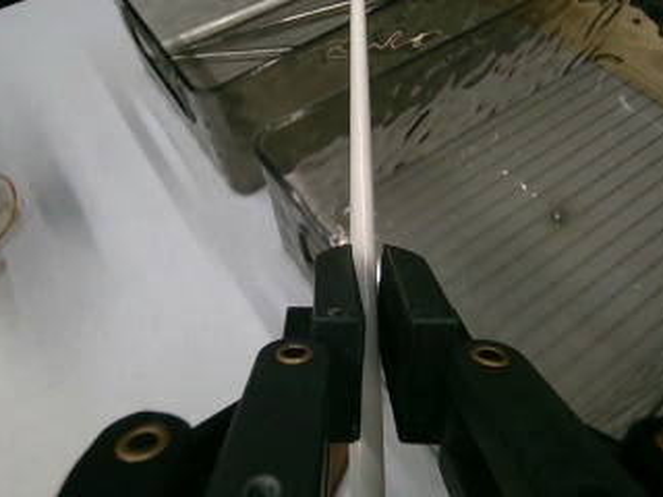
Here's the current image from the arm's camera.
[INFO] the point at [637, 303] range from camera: 21.4 cm
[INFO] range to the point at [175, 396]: 20.2 cm
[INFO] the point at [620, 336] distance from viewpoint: 20.6 cm
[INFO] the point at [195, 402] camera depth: 20.0 cm
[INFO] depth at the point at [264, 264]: 23.4 cm
